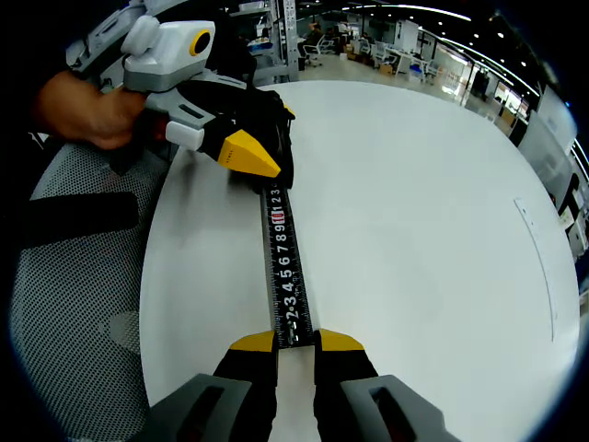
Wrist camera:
Which is nearer to us in this shot, the point at (381, 374) or the point at (137, 160)? point at (381, 374)
Which is nearer to us in this shot, the point at (414, 339) or the point at (358, 122)? point at (414, 339)
From this vantage point, how far off is the point at (339, 275) in cm? 14.3
What's the range from the camera to the point at (434, 308) in cm? 12.2
